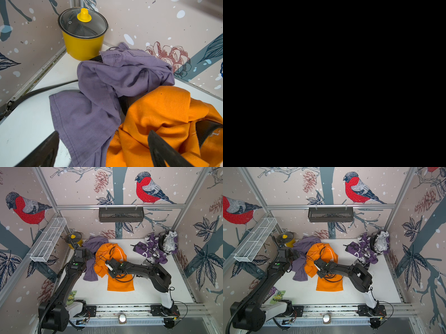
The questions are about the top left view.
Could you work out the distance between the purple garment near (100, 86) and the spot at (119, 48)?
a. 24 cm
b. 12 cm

a. 24 cm

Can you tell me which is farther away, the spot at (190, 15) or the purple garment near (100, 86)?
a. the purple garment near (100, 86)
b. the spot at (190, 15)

b. the spot at (190, 15)

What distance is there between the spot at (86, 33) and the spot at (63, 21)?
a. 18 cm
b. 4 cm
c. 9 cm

c. 9 cm

